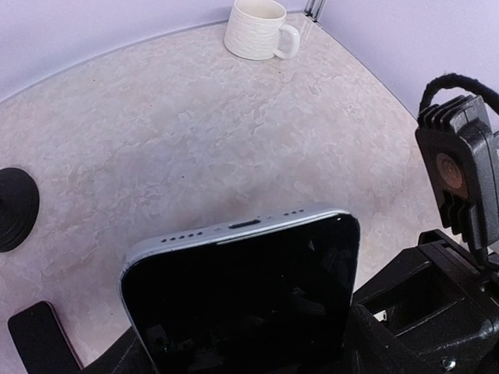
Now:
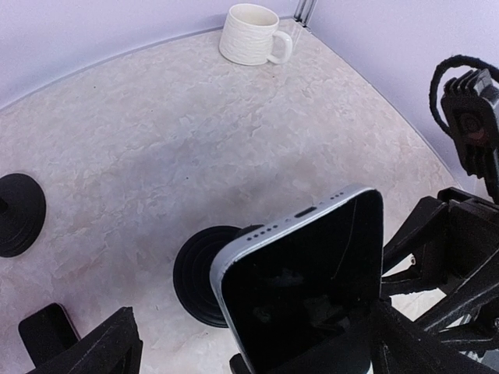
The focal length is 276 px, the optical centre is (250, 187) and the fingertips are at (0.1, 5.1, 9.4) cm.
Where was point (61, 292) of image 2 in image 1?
[51, 290]
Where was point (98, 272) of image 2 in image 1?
[88, 271]
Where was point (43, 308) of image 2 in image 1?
[32, 305]
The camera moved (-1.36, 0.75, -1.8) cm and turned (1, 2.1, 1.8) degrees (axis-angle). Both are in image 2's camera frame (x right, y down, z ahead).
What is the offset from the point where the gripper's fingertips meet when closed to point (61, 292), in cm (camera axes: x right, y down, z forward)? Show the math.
Match in image 1: (51, 290)
Lens distortion: too large to triangulate
Estimated depth: about 24.0 cm
Right of the camera: about -20.8 cm
Down from the camera: about 11.6 cm
Offset = (right, down, depth) - fingertips = (-20.8, 11.6, 24.0) - (0.1, 5.1, 9.4) = (-20.9, 6.5, 14.6) cm
Between the fingers? no
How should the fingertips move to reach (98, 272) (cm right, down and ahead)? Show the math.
Match in image 1: (88, 271)
Lens distortion: too large to triangulate
Estimated depth: about 26.1 cm
Right of the camera: about -16.6 cm
Down from the camera: about 9.3 cm
Offset = (right, down, depth) - fingertips = (-16.6, 9.3, 26.1) - (0.1, 5.1, 9.4) = (-16.7, 4.2, 16.7) cm
Between the fingers? no
